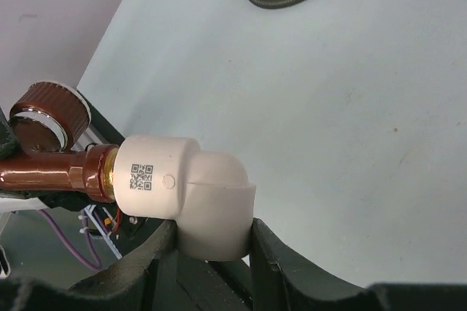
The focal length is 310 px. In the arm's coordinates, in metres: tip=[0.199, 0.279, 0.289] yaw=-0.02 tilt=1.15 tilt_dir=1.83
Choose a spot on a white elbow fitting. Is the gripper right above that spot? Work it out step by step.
White elbow fitting: at (167, 178)
Where the gripper would land: (214, 221)
Gap right in the image ≈ 0.000 m
Gap up in the image ≈ 0.015 m
Image right, in the arm's axes = (cos(yaw), sin(yaw)) = (cos(-0.02), sin(-0.02)) = (1.000, -0.020)
Image up, in the arm's axes = (-sin(yaw), cos(yaw)) = (0.020, 1.000)
Move = gap right × image right + gap up × image up = 0.000 × (1.000, -0.020) + 0.015 × (0.020, 1.000) = (0.000, 0.015) m
New position = tip + move = (0.199, 0.279) + (0.000, 0.015) = (0.199, 0.294) m
Distance to move = √(0.000² + 0.015²) = 0.015 m
Lined up (within 0.02 m)? 0.015 < 0.02, so yes
